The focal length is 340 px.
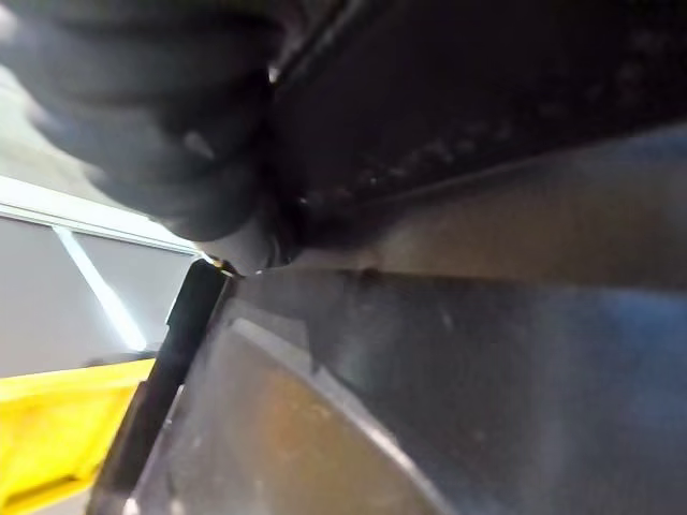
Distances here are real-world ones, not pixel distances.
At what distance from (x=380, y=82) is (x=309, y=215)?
45mm

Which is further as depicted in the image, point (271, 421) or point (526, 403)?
point (271, 421)

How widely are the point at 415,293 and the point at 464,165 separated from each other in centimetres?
2.5

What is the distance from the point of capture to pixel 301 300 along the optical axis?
9.9 cm

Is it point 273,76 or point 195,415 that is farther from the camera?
point 195,415

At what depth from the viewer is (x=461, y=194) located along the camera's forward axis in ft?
0.209

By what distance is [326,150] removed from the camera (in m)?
0.073

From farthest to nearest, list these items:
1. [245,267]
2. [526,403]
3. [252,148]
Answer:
1. [245,267]
2. [252,148]
3. [526,403]

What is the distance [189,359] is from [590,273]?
202 millimetres

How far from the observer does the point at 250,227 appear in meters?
0.087

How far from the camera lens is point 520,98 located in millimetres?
51

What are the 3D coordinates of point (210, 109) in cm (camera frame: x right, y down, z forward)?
(-2.1, -3.0, 6.1)

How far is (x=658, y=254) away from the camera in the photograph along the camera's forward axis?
0.125 feet

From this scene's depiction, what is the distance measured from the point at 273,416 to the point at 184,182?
0.234ft

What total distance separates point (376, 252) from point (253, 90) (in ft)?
0.133

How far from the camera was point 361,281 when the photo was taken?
0.256ft

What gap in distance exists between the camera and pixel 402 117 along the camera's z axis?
61 millimetres

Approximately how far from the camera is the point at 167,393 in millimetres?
212

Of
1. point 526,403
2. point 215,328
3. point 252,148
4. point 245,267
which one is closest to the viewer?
point 526,403

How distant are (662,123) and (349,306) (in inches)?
2.31

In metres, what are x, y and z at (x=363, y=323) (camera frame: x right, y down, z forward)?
(0.008, 0.011, 0.074)

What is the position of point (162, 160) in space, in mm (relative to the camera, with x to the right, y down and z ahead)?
(-32, -22, 65)
